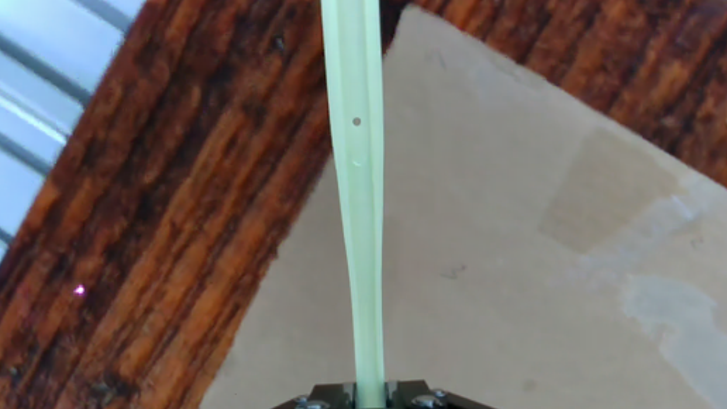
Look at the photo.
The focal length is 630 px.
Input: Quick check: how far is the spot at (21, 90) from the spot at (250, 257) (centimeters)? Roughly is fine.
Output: 13
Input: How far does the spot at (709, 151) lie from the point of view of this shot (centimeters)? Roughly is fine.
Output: 32
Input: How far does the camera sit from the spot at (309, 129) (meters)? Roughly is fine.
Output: 0.31
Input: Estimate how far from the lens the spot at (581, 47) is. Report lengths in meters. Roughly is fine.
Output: 0.31
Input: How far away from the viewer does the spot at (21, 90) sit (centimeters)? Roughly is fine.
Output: 31
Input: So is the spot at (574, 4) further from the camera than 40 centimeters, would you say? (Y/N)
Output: N
